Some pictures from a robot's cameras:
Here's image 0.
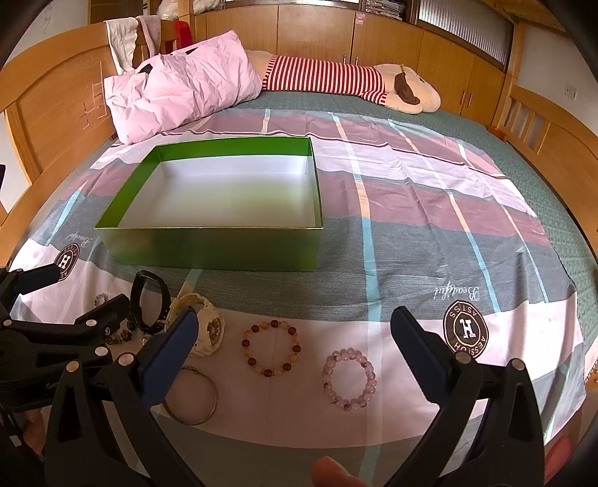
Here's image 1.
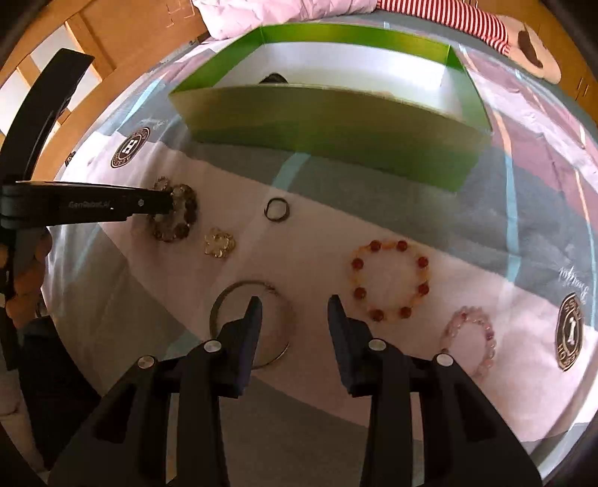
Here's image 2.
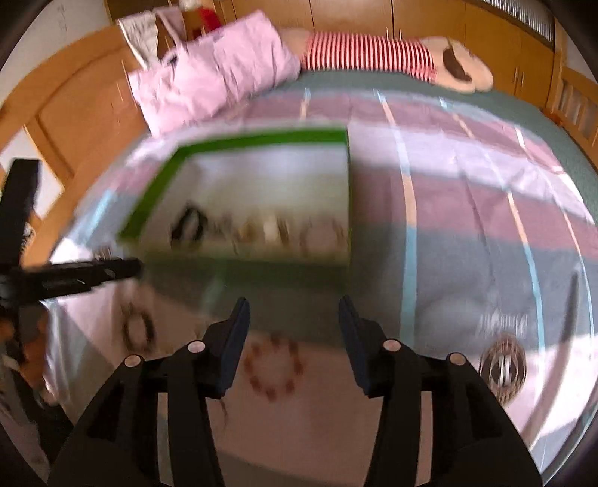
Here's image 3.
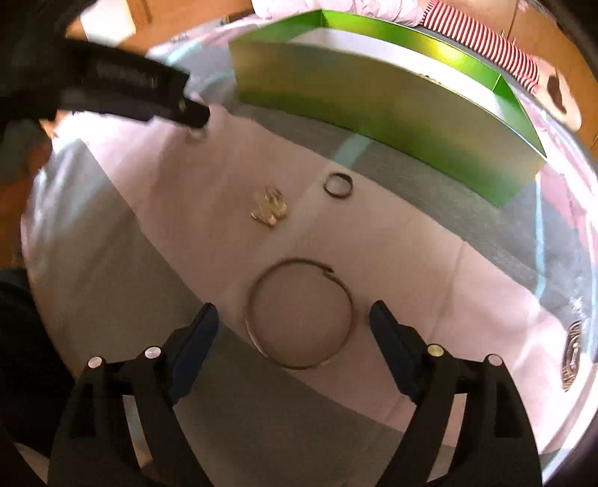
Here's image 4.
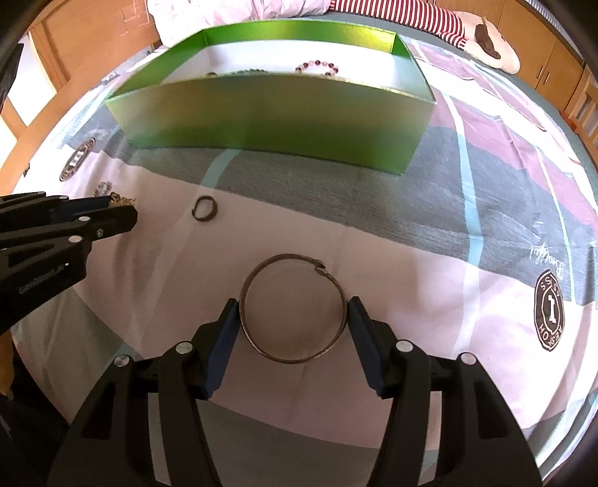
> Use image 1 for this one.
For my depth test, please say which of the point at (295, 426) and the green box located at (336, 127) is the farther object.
The green box located at (336, 127).
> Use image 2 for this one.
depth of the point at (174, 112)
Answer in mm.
503 millimetres.
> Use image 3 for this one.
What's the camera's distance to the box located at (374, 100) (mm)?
138 millimetres.
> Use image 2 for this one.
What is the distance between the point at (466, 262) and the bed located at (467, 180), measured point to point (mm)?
160 millimetres.
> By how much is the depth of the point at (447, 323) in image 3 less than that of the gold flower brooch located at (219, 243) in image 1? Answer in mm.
50 millimetres.
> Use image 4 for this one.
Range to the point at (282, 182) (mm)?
164 millimetres.
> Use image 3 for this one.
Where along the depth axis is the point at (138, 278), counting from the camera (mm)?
130 millimetres.
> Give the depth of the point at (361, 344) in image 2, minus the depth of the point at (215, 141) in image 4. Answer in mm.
-97 millimetres.
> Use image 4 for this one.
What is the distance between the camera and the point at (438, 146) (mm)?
181 millimetres.
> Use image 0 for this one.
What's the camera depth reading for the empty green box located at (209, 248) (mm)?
229 millimetres.
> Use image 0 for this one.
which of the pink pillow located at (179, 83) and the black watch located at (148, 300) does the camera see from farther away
The pink pillow.
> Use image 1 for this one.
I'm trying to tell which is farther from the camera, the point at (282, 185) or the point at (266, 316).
The point at (282, 185).
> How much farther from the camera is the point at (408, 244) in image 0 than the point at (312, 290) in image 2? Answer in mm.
65 millimetres.
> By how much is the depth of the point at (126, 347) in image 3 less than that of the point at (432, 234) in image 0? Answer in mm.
202 millimetres.
